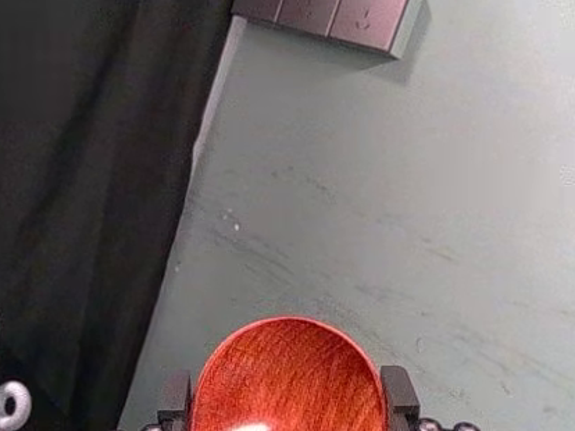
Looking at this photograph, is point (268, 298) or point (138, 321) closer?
point (268, 298)

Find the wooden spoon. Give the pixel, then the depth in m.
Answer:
(284, 423), 0.161 m

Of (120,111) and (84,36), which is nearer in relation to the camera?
(84,36)

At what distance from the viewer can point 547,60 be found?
23.02 inches

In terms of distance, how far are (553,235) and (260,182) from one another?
38.0 cm

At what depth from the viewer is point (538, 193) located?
59.1cm

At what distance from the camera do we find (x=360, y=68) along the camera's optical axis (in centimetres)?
70.1

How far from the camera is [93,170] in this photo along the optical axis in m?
0.786

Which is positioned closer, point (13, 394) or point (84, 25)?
point (13, 394)

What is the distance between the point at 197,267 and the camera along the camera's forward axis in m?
0.851

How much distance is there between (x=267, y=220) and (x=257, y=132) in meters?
0.128

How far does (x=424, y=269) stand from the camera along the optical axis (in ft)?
2.160

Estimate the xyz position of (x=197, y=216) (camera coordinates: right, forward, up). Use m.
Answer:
(-0.141, 0.852, -0.001)

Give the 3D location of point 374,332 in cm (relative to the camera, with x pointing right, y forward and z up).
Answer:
(10.6, 69.2, -14.4)

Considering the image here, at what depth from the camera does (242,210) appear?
31.73 inches

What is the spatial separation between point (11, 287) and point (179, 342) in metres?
0.269

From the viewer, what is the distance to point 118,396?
0.918 metres

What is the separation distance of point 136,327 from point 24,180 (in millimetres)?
297
